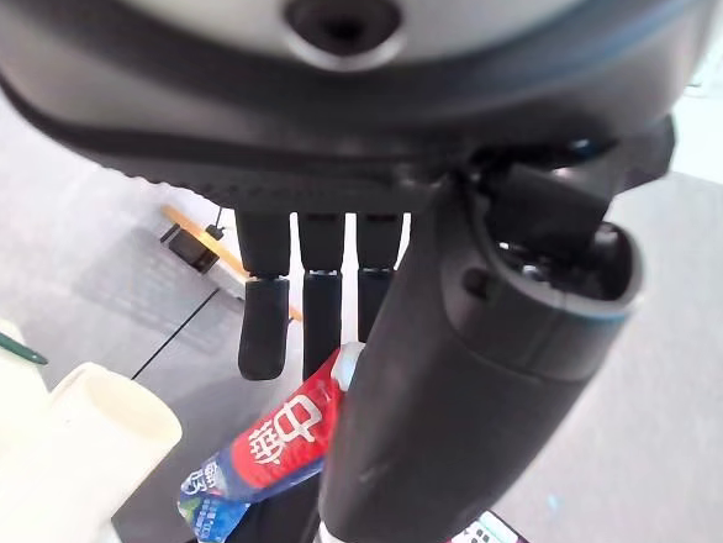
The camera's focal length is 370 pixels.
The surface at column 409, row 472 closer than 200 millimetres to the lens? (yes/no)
yes
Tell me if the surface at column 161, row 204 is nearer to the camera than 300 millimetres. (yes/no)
no
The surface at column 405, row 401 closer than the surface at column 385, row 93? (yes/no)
no
